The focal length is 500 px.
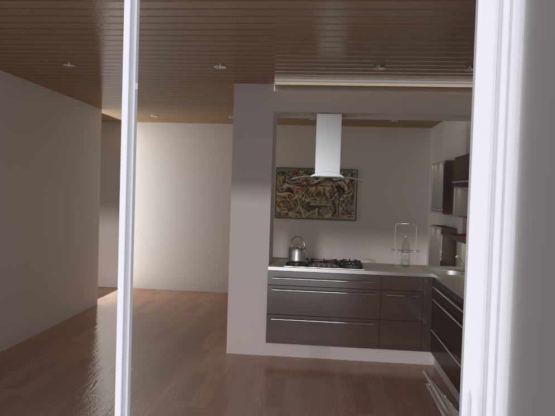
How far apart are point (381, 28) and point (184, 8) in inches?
48.5

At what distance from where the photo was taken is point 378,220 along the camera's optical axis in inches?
305

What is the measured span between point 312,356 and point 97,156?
398 cm

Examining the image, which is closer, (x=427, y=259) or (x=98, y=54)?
(x=98, y=54)

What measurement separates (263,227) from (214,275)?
330 cm

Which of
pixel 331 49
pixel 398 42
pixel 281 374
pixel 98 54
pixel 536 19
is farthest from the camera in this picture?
pixel 281 374

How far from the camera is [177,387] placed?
4.11 m

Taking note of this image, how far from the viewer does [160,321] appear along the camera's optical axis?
6125 millimetres

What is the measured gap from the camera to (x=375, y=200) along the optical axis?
25.4ft

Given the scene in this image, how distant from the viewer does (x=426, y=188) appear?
7656 millimetres

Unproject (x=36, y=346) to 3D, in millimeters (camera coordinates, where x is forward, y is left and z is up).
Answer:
(5032, 2433, -1400)

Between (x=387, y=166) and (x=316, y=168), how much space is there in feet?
10.0

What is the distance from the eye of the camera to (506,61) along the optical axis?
4.61 feet

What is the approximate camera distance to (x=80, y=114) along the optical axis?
6.25 metres

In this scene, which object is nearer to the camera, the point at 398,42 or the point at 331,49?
the point at 398,42

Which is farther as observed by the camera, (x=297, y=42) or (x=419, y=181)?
(x=419, y=181)

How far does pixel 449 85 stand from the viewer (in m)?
4.72

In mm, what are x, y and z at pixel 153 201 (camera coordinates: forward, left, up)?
(8051, 2002, 109)

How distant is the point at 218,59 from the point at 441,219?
3.60 meters

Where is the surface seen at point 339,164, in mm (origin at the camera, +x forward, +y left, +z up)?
(4927, -618, 434)

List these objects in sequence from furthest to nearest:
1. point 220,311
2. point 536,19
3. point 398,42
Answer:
point 220,311 > point 398,42 > point 536,19

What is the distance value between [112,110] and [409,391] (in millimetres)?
5217

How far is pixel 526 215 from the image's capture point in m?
1.39
